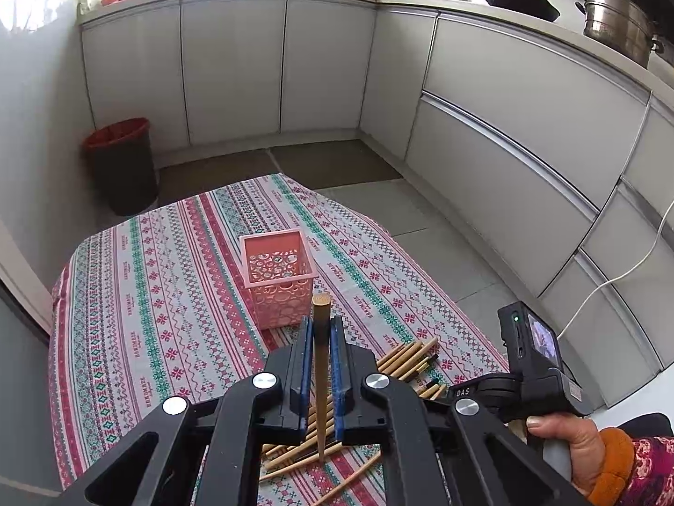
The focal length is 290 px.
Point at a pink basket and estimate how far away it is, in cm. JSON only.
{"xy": [277, 268], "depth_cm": 37.1}
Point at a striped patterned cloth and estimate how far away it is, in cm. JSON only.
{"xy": [150, 298], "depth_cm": 36.9}
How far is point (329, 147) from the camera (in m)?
1.329
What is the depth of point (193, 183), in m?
1.037
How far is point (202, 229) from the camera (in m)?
0.475
